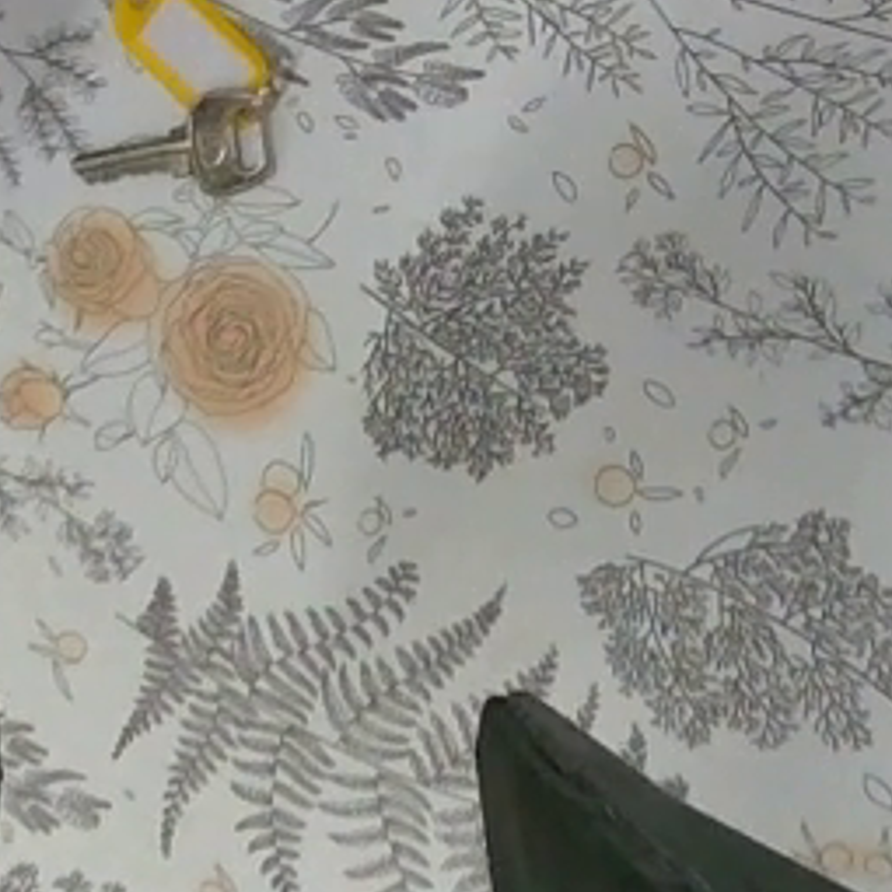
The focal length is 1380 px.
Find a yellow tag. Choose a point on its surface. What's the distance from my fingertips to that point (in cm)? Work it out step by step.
Where the fingertips would meet: pixel (240, 722), depth ≈ 14.9 cm
Yellow tag: pixel (190, 47), depth ≈ 33.2 cm
Ahead = object depth - fingertip depth = 33.2 - 14.9 = 18.3 cm
Right of the fingertips ≈ -1.3 cm
Down from the fingertips ≈ -14.1 cm
Distance = √(ahead² + right² + down²) = √(18.3² + (-1.3)² + (-14.1)²) = 23.1 cm
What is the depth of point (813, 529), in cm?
29.8
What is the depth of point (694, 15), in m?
0.297
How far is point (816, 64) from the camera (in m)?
0.290
